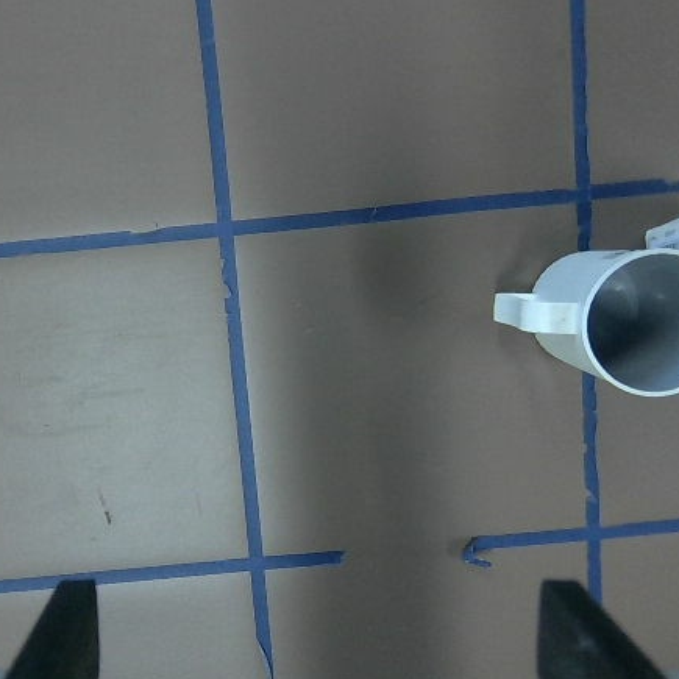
In the photo, the cup at (643,319) is found to the right of the gripper.
Depth-wise, along the approach, the cup at (643,319) lies in front of the fingers by 33 centimeters.
